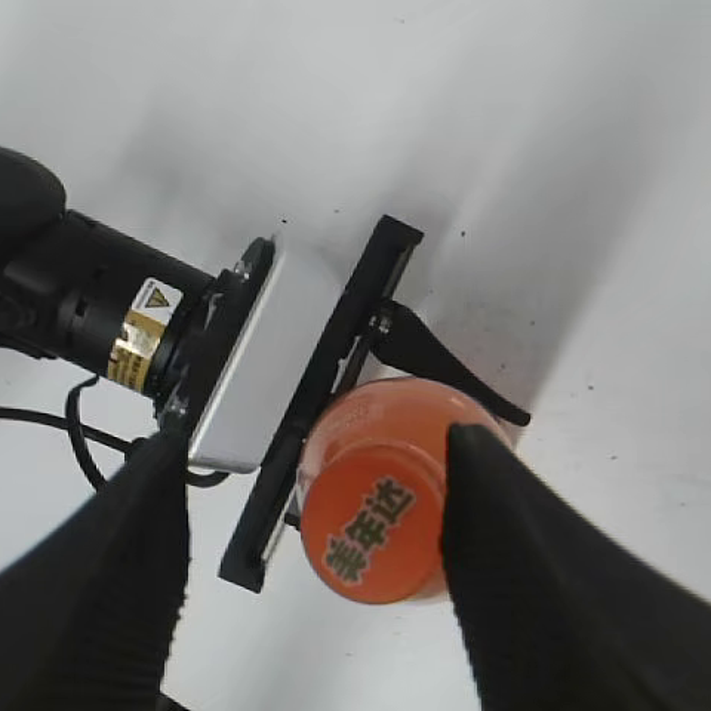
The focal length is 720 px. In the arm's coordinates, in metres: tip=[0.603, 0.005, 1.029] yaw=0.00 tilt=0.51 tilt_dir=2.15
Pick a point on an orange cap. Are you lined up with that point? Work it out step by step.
Orange cap: at (372, 517)
Going straight down, the gripper lands at: (348, 457)
Gap right in the image ≈ 0.005 m
Gap up in the image ≈ -0.011 m
Image right, in the arm's axes = (cos(yaw), sin(yaw)) = (cos(0.00), sin(0.00)) = (1.000, 0.000)
Image up, in the arm's axes = (-sin(yaw), cos(yaw)) = (0.000, 1.000)
Move = gap right · image right + gap up · image up = 0.005 · (1.000, 0.000) + (-0.011) · (0.000, 1.000) = (0.005, -0.011) m
Target = tip + move = (0.603, 0.005) + (0.005, -0.011) = (0.608, -0.006) m
Length of the move = √(0.005² + (-0.011)²) = 0.012 m
Lined up (within 0.02 m)? 0.012 < 0.02, so yes
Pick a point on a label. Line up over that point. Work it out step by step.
Label: at (154, 304)
Going straight down, the gripper lands at: (348, 457)
Gap right in the image ≈ -0.098 m
Gap up in the image ≈ 0.034 m
Image right, in the arm's axes = (cos(yaw), sin(yaw)) = (cos(0.00), sin(0.00)) = (1.000, 0.000)
Image up, in the arm's axes = (-sin(yaw), cos(yaw)) = (0.000, 1.000)
Move = gap right · image right + gap up · image up = -0.098 · (1.000, 0.000) + 0.034 · (0.000, 1.000) = (-0.098, 0.034) m
Target = tip + move = (0.603, 0.005) + (-0.098, 0.034) = (0.505, 0.039) m
Length of the move = √((-0.098)² + 0.034²) = 0.104 m
Lined up before the move (within 0.02 m)? 0.104 ≥ 0.02, so no
